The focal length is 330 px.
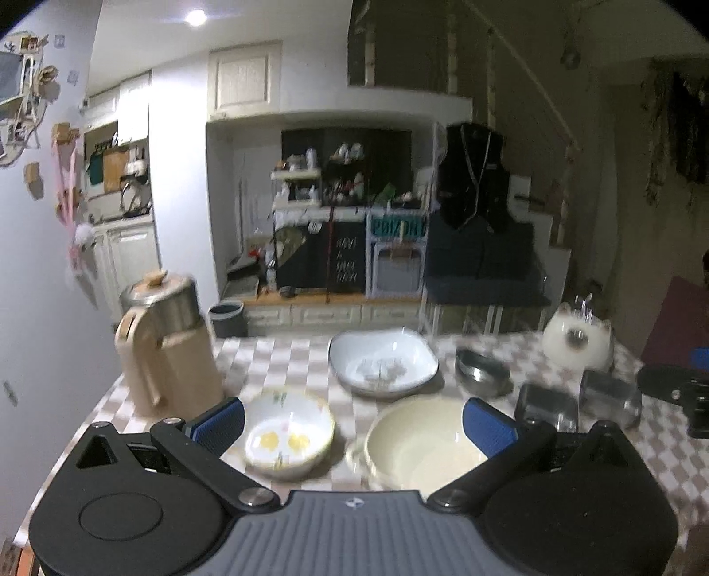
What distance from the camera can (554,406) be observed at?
464 mm

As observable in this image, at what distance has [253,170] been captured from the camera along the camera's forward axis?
2241 millimetres

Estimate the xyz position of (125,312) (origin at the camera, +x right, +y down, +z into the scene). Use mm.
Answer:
(-318, -17, 383)

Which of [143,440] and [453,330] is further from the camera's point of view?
[453,330]

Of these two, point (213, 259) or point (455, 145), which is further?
point (213, 259)

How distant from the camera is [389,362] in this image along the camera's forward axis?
2.119ft

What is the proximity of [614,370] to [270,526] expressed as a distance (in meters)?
0.82

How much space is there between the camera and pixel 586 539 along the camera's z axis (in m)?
0.04

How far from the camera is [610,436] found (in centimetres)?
7.3

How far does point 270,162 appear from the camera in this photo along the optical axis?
222.5 centimetres

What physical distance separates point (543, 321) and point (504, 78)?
1.72 metres

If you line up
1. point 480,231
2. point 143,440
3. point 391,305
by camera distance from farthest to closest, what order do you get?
point 391,305
point 480,231
point 143,440

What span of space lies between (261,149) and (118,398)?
7.306ft

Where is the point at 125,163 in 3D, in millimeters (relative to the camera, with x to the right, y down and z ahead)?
(-1890, -1327, 2017)

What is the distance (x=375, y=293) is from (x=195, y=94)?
183.5 centimetres

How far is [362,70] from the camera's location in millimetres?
1588

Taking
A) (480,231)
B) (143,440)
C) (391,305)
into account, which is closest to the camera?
(143,440)

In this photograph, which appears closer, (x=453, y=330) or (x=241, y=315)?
(x=241, y=315)

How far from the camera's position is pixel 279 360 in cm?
65.2

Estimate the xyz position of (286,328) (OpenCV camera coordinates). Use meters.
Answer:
(-0.477, 0.029, 2.327)

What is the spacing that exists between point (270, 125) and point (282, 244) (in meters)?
0.90

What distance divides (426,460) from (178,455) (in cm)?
40.9

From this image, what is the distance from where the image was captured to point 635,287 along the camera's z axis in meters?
2.10
